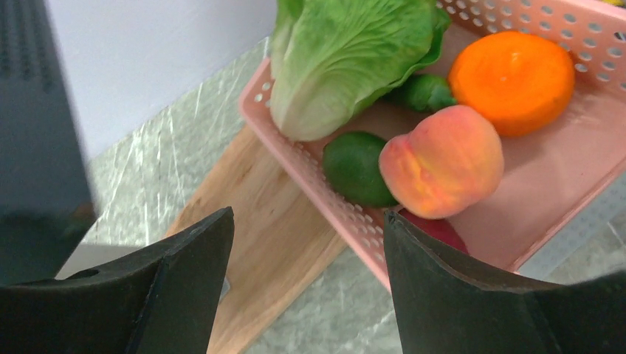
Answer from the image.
If the image is covered over from the top downward, is the leafy green lettuce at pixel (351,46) hidden before the dark green round fruit at pixel (353,151)? Return JSON.
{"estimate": "yes"}
If this photo were cut into a left photo and a right photo, which one, left or right, would the pink lattice basket at pixel (566,160) mostly be missing from? Return JSON.
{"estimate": "left"}
If the arm reached for the image centre instead of the pink lattice basket at pixel (566,160), which way would it need to shift to reach the pink lattice basket at pixel (566,160), left or right? Return JSON.
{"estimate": "right"}
